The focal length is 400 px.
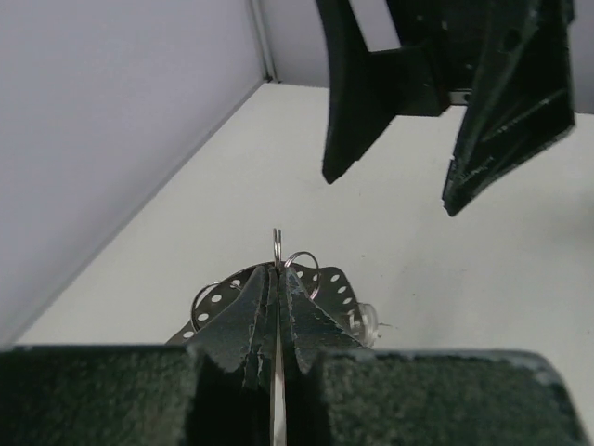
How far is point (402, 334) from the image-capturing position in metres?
0.474

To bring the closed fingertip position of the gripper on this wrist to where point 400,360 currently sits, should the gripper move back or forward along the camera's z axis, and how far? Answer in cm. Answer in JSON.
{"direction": "back", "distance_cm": 11.6}

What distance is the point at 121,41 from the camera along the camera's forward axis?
616 millimetres

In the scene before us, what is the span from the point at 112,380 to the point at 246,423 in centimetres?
3.0

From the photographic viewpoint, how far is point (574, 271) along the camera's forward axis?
1.585ft

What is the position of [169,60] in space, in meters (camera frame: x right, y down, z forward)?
(-0.227, -0.288, 0.707)

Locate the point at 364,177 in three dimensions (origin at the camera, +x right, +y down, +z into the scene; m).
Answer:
(0.109, -0.073, 0.663)

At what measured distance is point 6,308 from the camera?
1.834 ft

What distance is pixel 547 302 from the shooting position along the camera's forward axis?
1.526 feet

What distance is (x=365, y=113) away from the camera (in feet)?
0.913

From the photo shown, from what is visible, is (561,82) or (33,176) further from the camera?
(33,176)

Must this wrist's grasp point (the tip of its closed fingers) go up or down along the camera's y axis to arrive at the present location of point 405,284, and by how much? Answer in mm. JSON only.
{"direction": "down", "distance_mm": 59}

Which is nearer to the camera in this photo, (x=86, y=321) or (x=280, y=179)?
(x=86, y=321)

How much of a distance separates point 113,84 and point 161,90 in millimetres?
100

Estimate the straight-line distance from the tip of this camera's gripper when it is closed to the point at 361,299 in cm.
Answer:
38.5

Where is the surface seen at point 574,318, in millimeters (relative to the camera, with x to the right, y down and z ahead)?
(304, 104, 448)

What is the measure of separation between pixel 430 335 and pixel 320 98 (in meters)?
0.563

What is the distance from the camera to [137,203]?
71.8 centimetres

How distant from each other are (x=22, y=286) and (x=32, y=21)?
364 millimetres

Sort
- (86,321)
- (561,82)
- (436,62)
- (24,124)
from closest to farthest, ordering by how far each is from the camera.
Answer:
(561,82) < (436,62) < (24,124) < (86,321)

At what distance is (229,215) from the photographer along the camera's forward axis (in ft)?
2.199

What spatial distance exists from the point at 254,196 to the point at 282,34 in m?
0.414

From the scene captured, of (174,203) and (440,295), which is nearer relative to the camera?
(440,295)

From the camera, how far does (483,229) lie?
0.549m

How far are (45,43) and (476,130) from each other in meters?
0.566

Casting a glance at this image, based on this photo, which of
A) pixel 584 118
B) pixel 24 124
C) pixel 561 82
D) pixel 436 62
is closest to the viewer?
pixel 561 82

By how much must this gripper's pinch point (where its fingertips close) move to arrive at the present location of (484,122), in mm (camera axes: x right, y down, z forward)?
(99, -69, 52)
